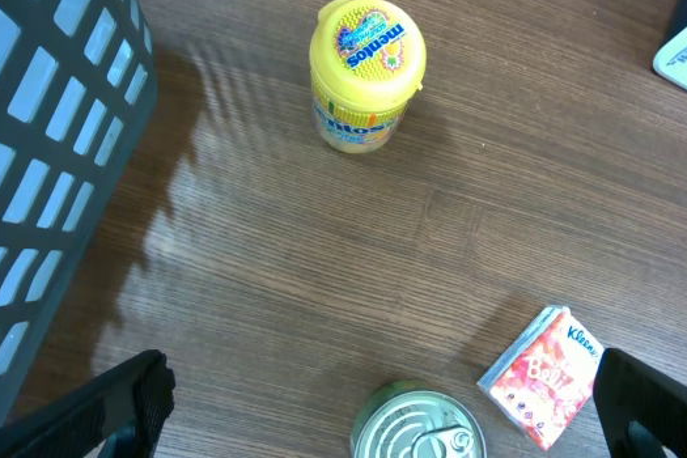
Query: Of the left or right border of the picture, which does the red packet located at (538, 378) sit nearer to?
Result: right
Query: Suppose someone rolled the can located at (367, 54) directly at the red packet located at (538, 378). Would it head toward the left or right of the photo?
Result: right
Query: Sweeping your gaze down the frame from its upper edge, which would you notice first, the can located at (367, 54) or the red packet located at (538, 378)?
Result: the can
